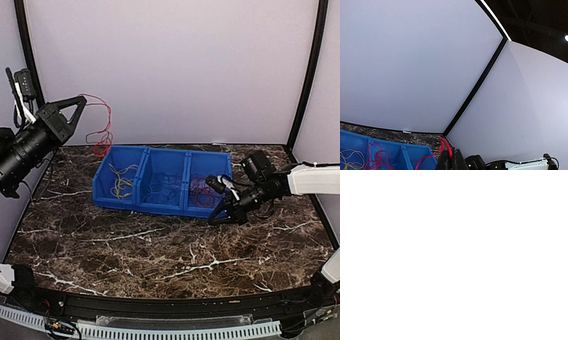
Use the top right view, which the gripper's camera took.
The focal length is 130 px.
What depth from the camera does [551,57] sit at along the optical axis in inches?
26.92

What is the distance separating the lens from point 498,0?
2.49 m

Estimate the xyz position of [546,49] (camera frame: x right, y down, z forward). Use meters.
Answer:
(2.436, -0.938, 2.772)

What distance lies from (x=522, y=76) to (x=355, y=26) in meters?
0.98

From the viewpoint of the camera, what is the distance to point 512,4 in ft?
7.57

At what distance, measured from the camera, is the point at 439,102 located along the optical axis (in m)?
0.88

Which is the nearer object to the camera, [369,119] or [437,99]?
[369,119]

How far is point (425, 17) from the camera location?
22.13 inches

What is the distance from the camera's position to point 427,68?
71.0cm

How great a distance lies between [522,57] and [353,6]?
1027 mm

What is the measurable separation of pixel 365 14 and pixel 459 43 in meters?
0.54

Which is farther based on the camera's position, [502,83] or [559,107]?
[502,83]

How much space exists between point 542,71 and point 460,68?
554 mm

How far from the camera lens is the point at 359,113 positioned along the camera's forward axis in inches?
22.39

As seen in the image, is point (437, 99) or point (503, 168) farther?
point (437, 99)

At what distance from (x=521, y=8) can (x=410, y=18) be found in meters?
2.93

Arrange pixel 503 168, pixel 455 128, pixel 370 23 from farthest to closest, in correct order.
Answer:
pixel 455 128, pixel 370 23, pixel 503 168

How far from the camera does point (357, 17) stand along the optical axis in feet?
1.25

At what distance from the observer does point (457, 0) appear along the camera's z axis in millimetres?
609

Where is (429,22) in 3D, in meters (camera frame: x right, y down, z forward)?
(-0.116, -0.310, 0.590)

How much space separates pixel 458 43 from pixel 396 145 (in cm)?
64.4

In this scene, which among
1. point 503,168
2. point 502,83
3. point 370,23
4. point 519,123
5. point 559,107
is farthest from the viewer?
point 502,83

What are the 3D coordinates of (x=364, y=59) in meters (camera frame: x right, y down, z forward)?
(-0.400, -0.116, 0.484)
